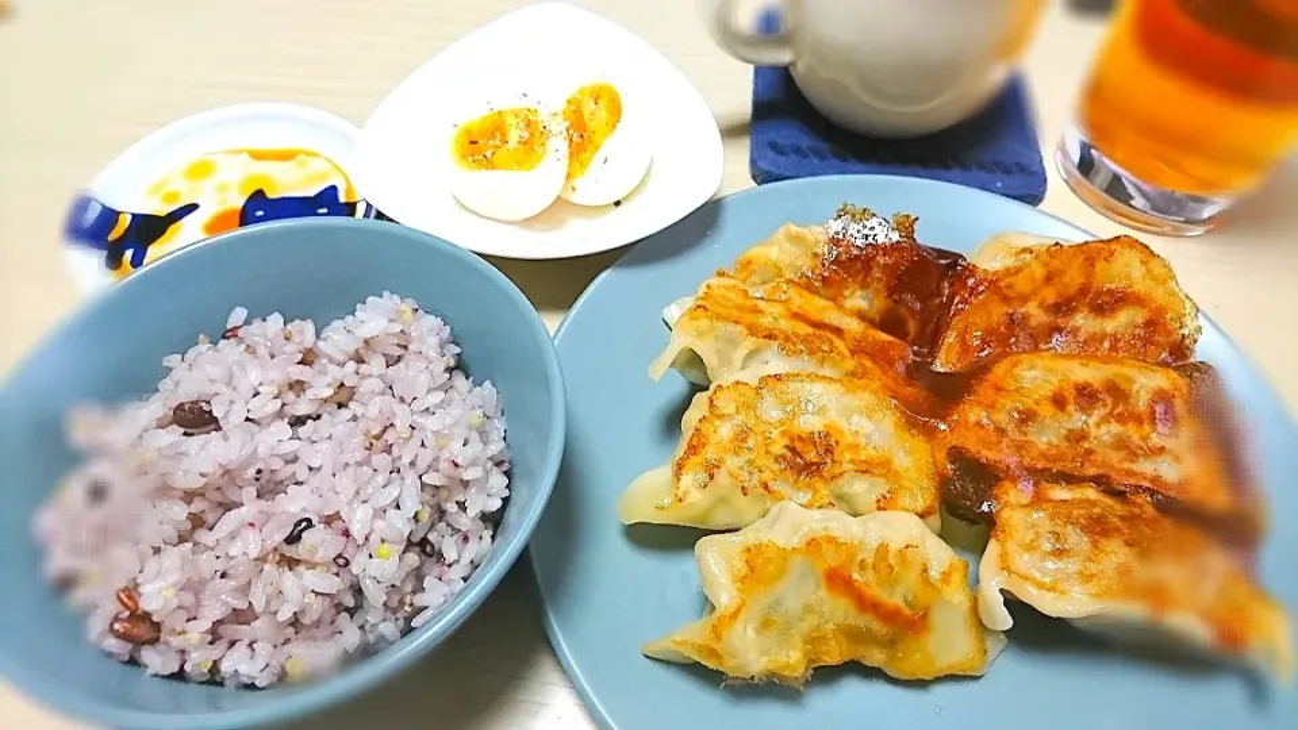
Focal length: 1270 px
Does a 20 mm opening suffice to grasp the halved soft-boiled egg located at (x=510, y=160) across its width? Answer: no
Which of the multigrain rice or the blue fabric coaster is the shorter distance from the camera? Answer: the multigrain rice
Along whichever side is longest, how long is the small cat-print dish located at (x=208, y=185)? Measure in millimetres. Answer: approx. 103 mm
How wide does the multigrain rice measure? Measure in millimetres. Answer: approx. 116 mm
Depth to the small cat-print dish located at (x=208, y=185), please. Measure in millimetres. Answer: approx. 423 mm
